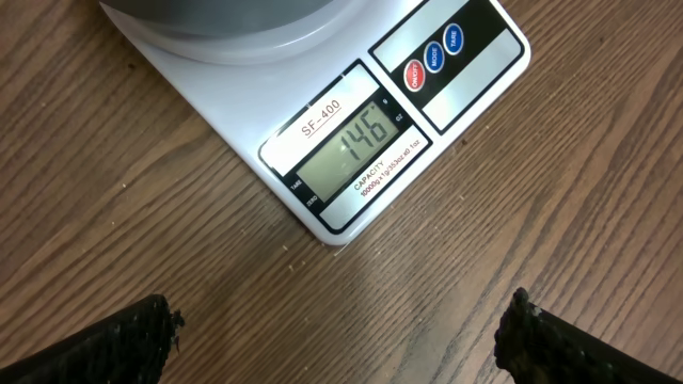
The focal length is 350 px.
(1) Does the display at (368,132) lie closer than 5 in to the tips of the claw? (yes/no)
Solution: Yes
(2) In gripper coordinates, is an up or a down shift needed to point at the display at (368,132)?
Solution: Up
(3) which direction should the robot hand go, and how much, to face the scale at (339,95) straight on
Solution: 0.0 in to the left, 1.6 in up
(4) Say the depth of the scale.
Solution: 6.5 in
